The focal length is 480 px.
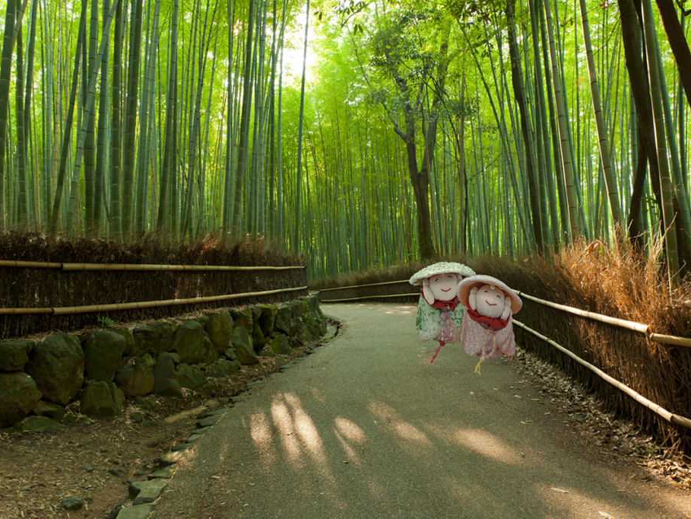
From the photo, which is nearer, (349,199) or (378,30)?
(378,30)

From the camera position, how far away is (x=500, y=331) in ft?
7.20

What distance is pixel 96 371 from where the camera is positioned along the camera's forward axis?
8.52 ft

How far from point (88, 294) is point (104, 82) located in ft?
5.07

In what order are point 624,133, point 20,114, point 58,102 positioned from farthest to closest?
1. point 624,133
2. point 58,102
3. point 20,114

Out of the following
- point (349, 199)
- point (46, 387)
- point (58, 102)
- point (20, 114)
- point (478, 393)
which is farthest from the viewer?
point (349, 199)

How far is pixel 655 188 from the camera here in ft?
9.16

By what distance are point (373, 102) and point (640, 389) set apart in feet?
25.1

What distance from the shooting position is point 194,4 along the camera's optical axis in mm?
5228

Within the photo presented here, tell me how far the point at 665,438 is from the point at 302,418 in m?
1.66

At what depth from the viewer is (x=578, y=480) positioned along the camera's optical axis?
1763 millimetres

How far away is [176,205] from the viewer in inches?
184

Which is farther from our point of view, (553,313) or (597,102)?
(553,313)

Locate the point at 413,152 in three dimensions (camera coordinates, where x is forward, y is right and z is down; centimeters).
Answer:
(934, 133, -208)

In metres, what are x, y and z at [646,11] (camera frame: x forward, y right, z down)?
(2.34, 1.45, -1.20)

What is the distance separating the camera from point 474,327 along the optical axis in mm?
2193

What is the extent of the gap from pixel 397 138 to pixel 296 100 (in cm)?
225

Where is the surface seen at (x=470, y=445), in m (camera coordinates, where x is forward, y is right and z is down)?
(2.10, 0.55, 0.81)

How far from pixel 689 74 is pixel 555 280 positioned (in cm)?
126

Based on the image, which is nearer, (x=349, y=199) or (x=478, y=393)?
(x=478, y=393)

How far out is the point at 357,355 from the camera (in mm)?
4120

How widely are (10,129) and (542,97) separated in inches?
246

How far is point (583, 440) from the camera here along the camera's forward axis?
2139 mm
